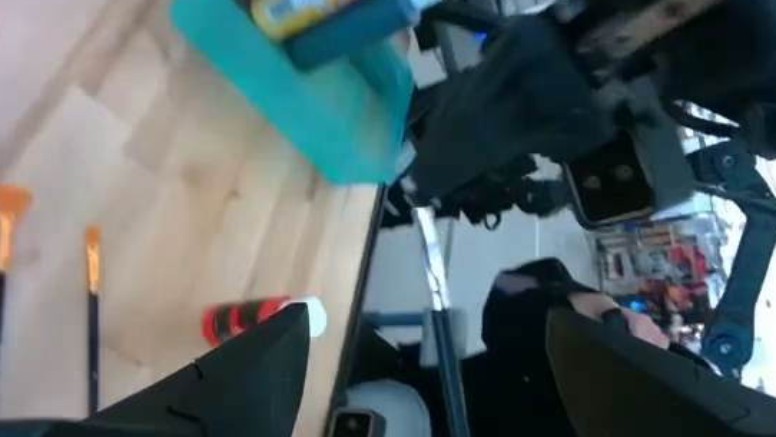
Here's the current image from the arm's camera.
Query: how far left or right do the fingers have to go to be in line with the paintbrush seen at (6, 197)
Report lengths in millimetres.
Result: left: 224
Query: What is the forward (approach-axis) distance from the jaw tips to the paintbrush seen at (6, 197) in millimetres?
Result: 153
